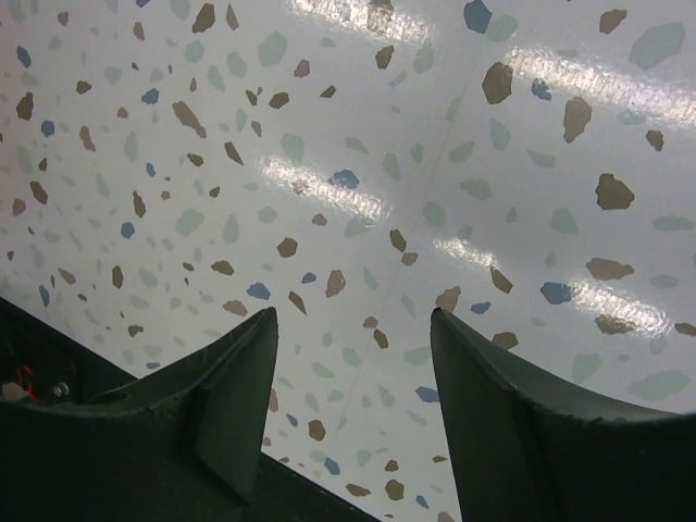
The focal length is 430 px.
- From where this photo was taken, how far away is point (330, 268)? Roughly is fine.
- Around 274 millimetres.
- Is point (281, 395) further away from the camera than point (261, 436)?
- Yes.
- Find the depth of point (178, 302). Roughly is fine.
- Around 331 millimetres.
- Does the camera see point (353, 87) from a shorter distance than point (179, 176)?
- Yes.
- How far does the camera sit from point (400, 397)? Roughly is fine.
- Around 283 millimetres.
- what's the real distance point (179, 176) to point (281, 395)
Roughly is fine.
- Around 174 millimetres.
